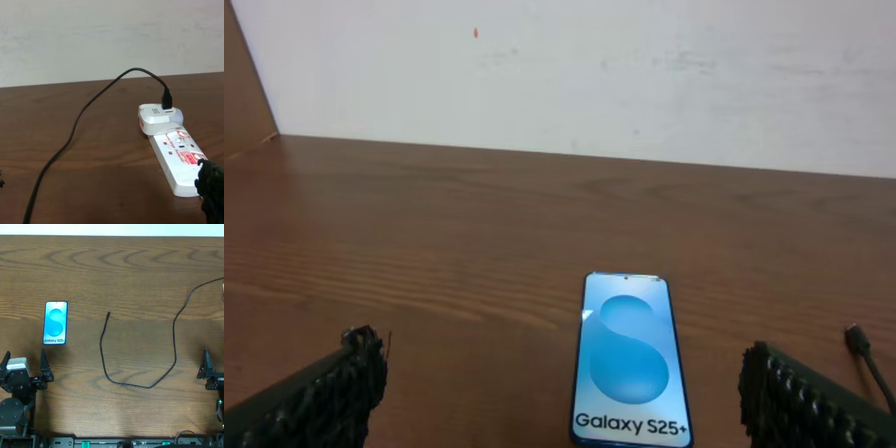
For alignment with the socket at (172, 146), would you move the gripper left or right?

Right.

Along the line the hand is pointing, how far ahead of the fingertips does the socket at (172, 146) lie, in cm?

19cm.

